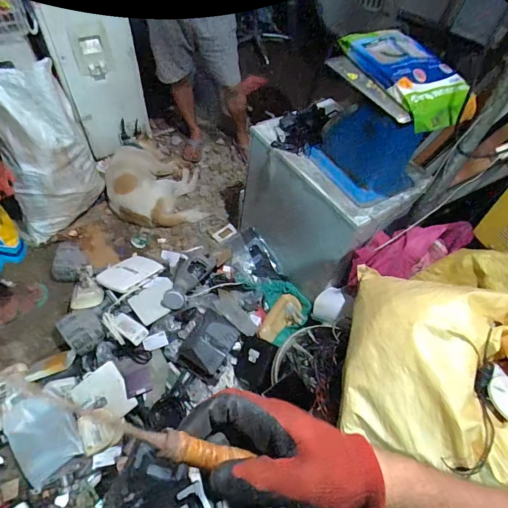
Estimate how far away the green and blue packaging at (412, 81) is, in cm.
93.5
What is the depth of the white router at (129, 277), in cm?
150.9
